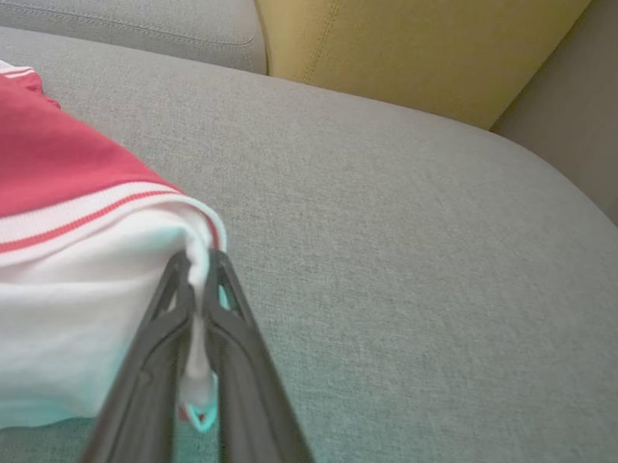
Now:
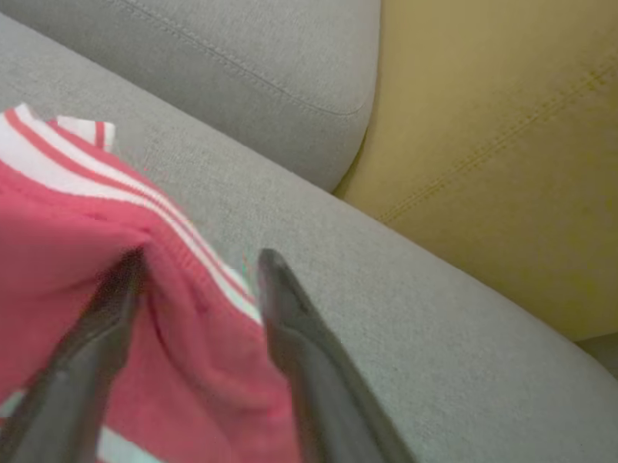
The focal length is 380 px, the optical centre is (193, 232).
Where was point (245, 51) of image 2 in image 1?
[160, 21]
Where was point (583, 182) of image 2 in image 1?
[392, 7]
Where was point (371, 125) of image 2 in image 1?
[267, 51]
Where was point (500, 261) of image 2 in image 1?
[380, 91]
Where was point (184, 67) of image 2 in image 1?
[122, 43]
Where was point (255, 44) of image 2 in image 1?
[164, 15]
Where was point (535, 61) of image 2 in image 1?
out of view
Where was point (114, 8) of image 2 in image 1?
[64, 20]
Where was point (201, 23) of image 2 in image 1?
[124, 13]
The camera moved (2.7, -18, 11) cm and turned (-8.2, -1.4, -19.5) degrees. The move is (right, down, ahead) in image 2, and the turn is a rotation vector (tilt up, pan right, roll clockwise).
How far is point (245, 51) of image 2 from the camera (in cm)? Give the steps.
Same point in image 1: (160, 21)
Lens distortion: small
Corrected for the turn = (160, 21) rotated by (8.2, 1.4, 19.5) degrees = (256, -53)
Parallax in y = -53 - 51 = -104 px
Pixels from centre = -53 - 232 = -285 px
Depth = (focal length * move down - pixels from centre * move ahead) / parallax = (380 * (-18) - (-285) * 11) / (-104) = (-6840 - (-3135)) / (-104) = -3705 / (-104) = 35.6 cm
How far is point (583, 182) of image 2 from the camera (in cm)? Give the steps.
Same point in image 1: (392, 7)
Lens distortion: too large to triangulate
Estimated depth: about 26.5 cm
